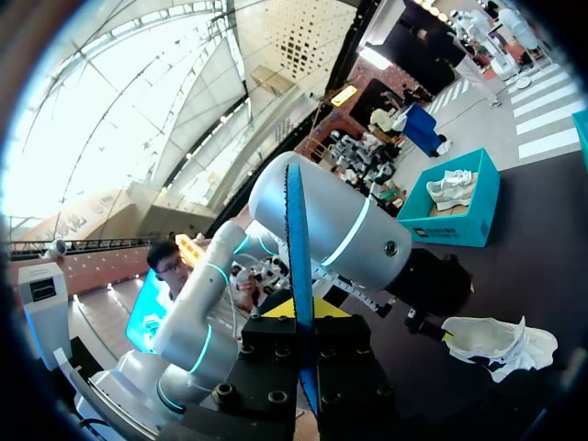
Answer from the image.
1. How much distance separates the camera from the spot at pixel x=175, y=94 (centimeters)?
303.2cm
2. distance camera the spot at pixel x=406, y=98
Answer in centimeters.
478.4cm
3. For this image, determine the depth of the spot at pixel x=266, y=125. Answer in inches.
239.9in
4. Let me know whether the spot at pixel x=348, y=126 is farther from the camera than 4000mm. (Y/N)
Y
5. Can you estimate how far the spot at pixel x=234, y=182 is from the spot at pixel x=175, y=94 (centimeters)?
426.7cm
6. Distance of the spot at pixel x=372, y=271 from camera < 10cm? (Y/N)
N
